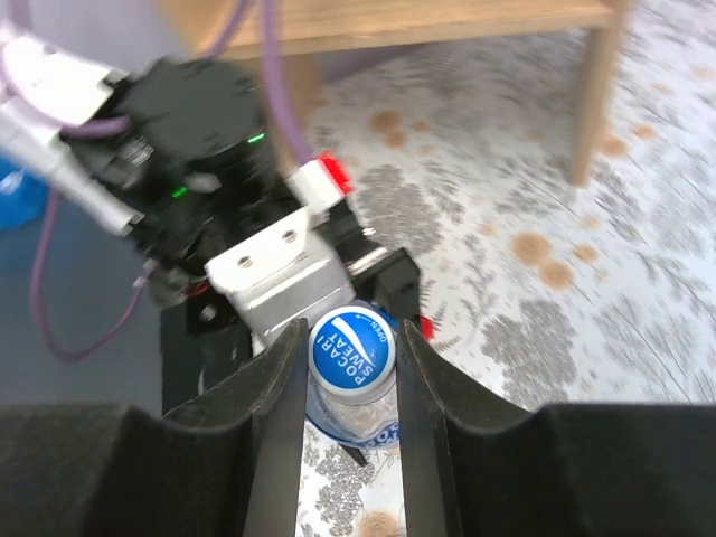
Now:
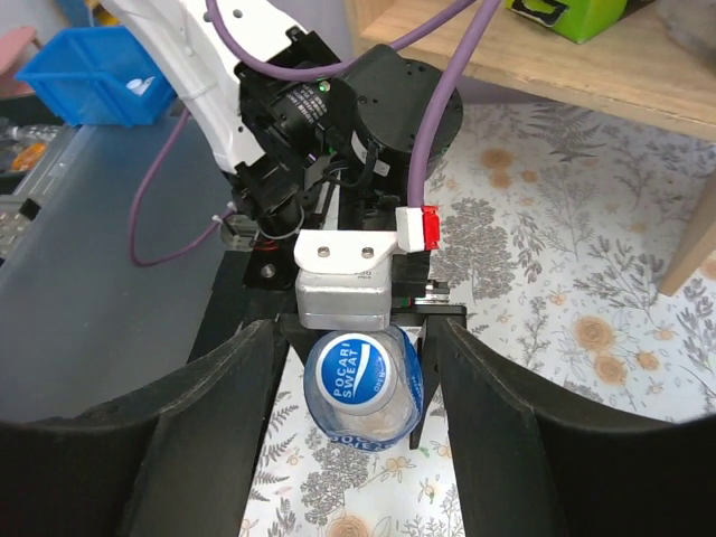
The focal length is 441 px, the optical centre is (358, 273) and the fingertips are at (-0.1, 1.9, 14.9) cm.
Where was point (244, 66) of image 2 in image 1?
[64, 136]
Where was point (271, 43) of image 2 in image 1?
[87, 101]
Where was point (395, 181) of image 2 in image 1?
[245, 185]
